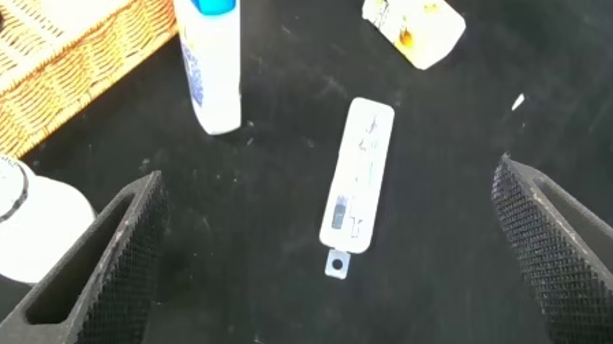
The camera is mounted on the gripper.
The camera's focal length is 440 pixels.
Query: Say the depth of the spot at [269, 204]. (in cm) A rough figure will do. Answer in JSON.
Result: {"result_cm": 32}
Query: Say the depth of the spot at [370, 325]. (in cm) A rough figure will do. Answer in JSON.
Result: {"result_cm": 29}
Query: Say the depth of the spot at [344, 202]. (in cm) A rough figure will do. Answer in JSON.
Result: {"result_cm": 33}
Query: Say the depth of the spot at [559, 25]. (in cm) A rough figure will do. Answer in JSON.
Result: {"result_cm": 45}
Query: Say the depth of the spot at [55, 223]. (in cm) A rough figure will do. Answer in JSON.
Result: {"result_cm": 19}
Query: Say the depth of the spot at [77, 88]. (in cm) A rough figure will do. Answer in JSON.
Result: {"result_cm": 33}
